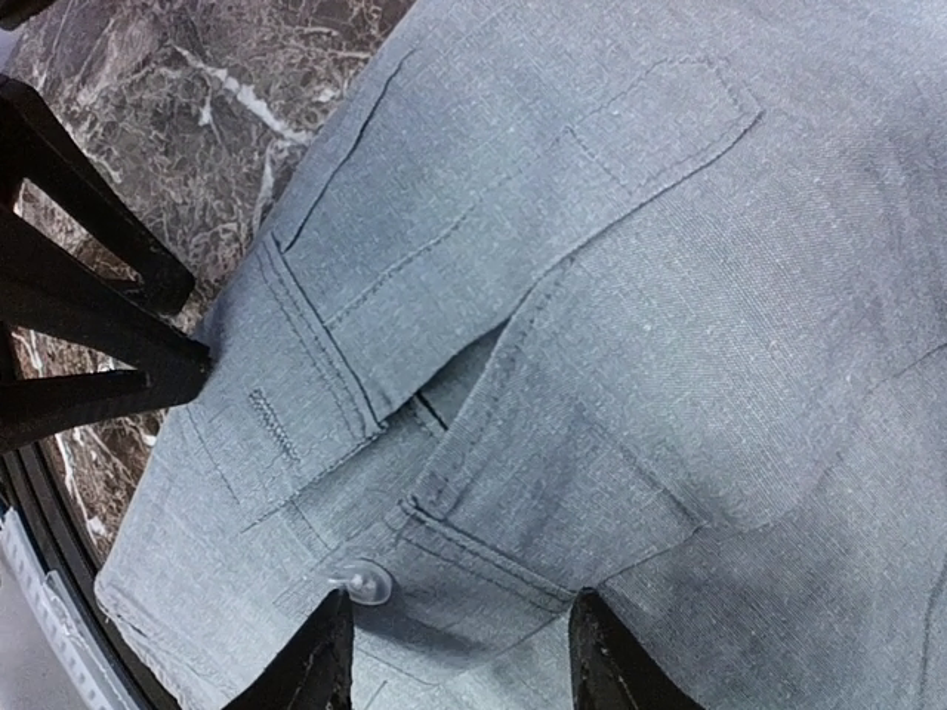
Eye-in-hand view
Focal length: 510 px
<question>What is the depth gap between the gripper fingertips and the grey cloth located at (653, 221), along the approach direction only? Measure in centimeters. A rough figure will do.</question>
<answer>The grey cloth located at (653, 221): 3 cm.</answer>
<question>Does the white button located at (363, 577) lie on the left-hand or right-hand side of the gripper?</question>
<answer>Left, I think.</answer>
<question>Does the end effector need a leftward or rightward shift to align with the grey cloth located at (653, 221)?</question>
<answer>It's right for the grey cloth located at (653, 221).</answer>
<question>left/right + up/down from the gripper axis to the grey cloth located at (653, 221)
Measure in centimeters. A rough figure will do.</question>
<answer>Shift 4 cm right and 7 cm up.</answer>
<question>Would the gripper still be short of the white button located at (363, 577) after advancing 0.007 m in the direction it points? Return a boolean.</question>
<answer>True</answer>
